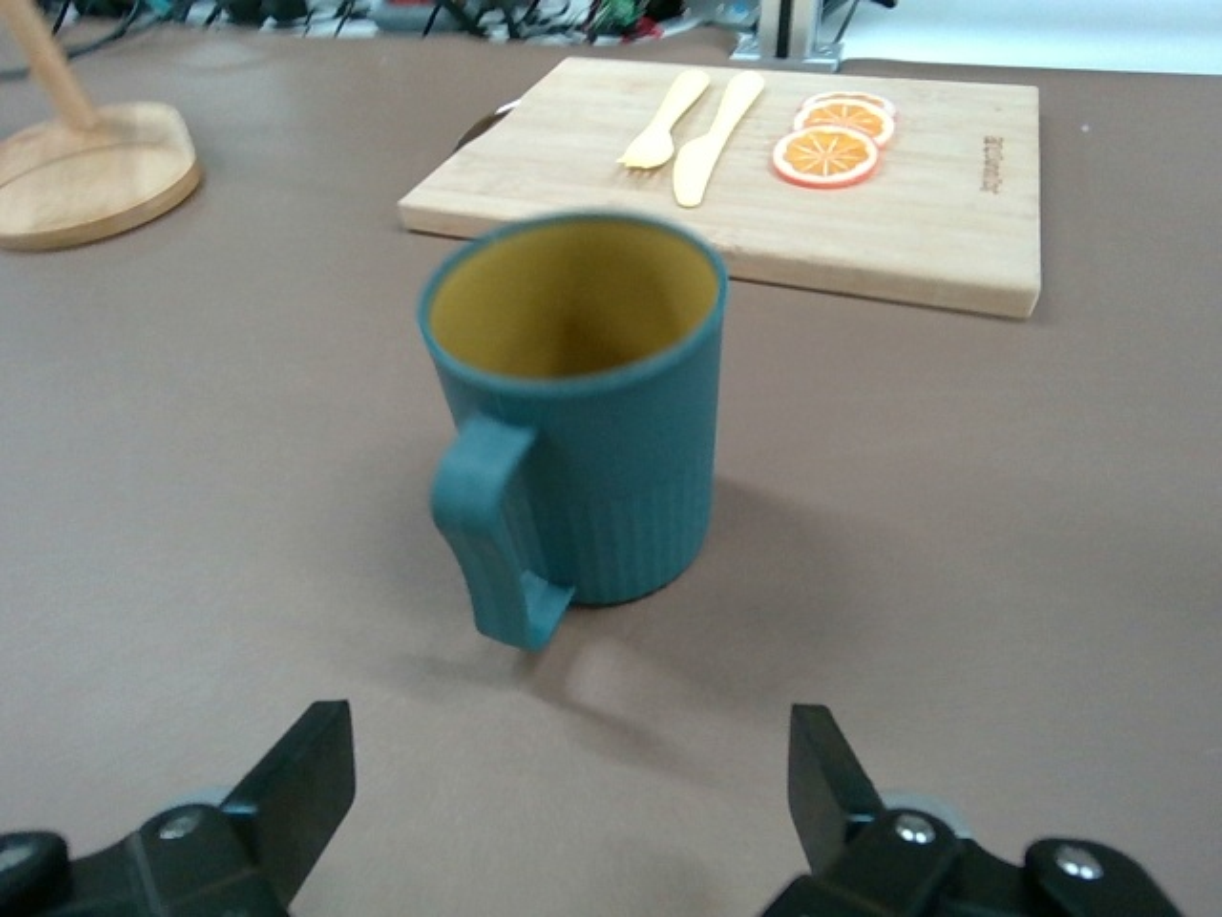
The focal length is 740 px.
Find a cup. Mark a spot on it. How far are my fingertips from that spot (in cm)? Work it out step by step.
Where the fingertips would meet: at (570, 746), depth ≈ 16.4 cm
Cup: at (583, 430), depth ≈ 17.9 cm
Ahead = object depth - fingertip depth = 17.9 - 16.4 = 1.5 cm
Right of the fingertips ≈ 0.2 cm
Down from the fingertips ≈ -7.1 cm
Straight-line distance = √(ahead² + right² + down²) = √(1.5² + 0.2² + (-7.1)²) = 7.3 cm
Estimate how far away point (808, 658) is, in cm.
22.3
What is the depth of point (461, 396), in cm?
18.2
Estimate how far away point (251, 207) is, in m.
0.460
